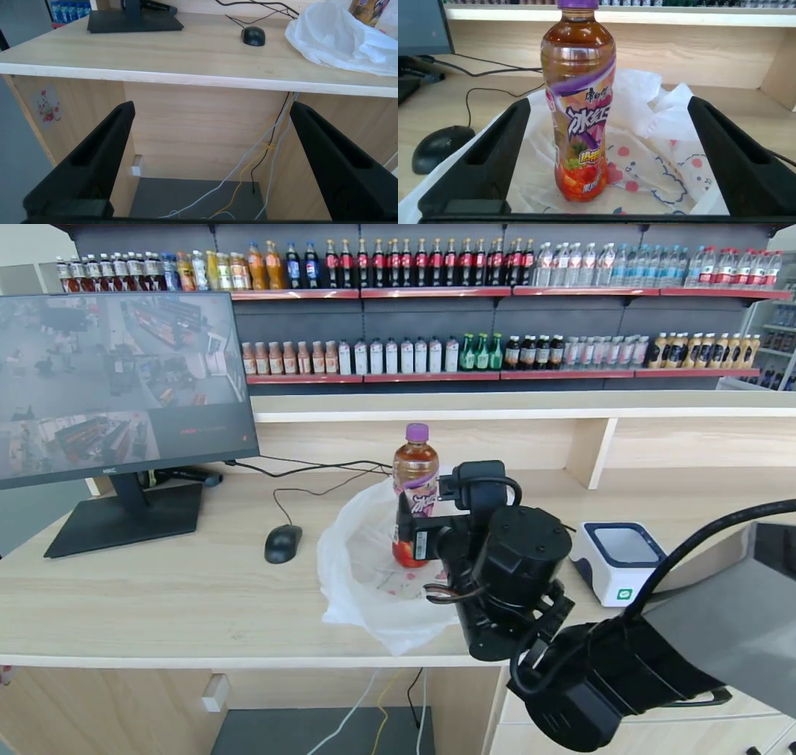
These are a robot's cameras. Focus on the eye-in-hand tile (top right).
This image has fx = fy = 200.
The range from the camera to the bottle at 579,112 is 0.166 metres.
For the surface at 627,171 versus the surface at 723,122, the deeper object is the surface at 627,171.
The bag at 671,168 lies at roughly 0.271 metres from the camera.
